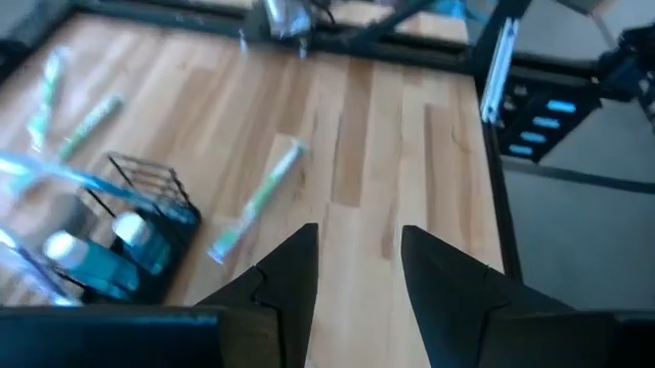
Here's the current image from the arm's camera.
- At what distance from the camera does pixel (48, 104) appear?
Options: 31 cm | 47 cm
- 47 cm
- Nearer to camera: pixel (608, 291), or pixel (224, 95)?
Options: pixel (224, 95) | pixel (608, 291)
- pixel (224, 95)
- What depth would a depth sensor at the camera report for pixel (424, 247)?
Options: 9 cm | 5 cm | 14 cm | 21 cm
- 9 cm
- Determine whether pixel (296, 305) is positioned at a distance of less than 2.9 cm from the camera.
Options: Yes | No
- No
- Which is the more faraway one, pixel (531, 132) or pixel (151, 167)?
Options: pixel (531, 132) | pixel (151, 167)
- pixel (531, 132)
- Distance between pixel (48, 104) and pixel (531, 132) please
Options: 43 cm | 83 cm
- 83 cm
